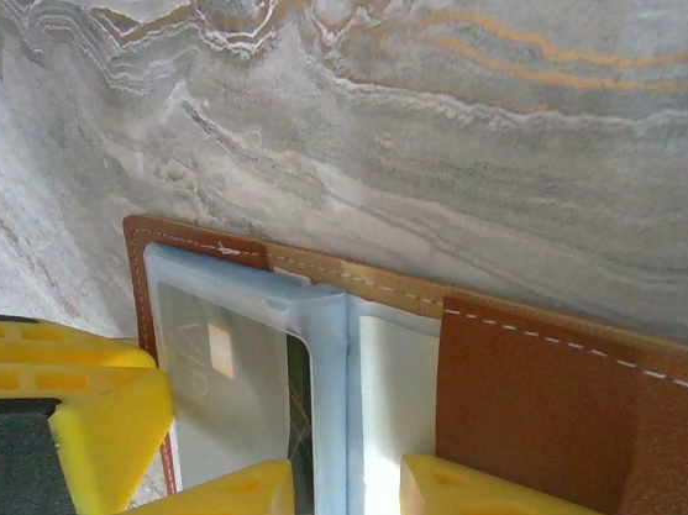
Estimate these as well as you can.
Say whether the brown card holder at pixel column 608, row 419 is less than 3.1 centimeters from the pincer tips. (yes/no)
No.

